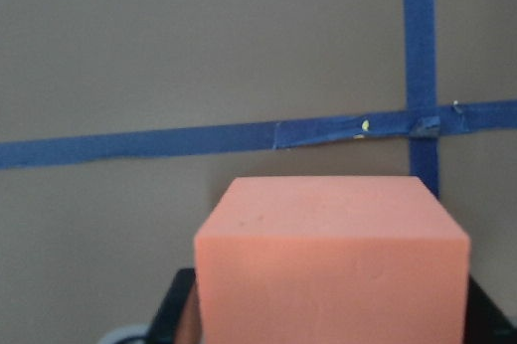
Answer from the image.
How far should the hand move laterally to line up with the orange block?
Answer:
left by 0.4 centimetres
